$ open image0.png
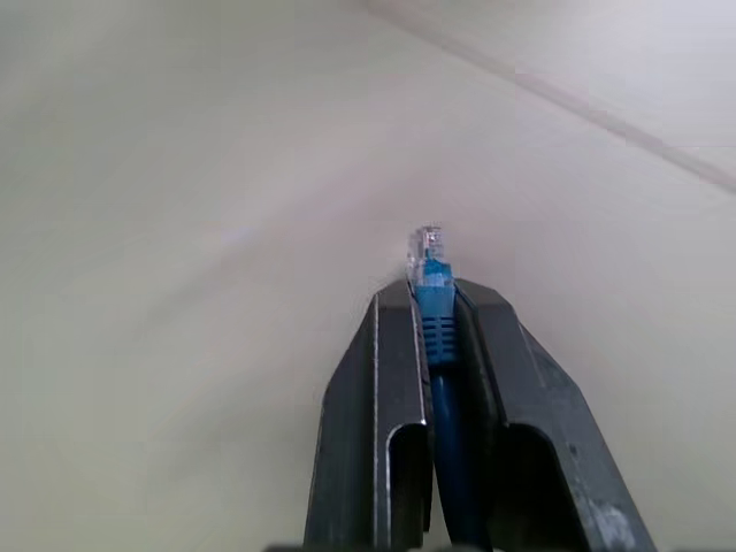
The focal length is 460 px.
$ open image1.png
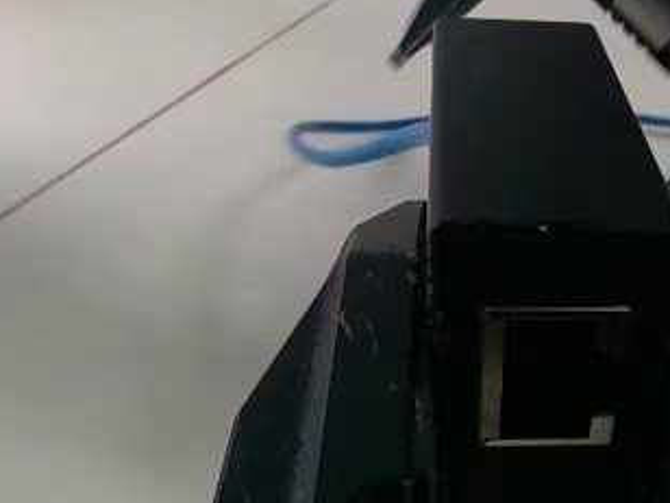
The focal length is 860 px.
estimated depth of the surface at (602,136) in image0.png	4.6 inches
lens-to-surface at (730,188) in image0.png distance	4.3 inches
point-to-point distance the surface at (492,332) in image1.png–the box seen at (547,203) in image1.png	0.4 inches
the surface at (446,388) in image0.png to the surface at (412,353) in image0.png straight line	0.4 inches
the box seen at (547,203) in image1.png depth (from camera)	2.7 inches
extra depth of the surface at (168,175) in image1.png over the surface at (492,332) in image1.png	10.8 inches
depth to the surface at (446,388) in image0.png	2.9 inches
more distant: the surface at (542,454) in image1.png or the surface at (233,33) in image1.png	the surface at (233,33) in image1.png
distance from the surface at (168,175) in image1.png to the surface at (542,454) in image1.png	11.2 inches
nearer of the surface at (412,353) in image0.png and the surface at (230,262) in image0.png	the surface at (412,353) in image0.png
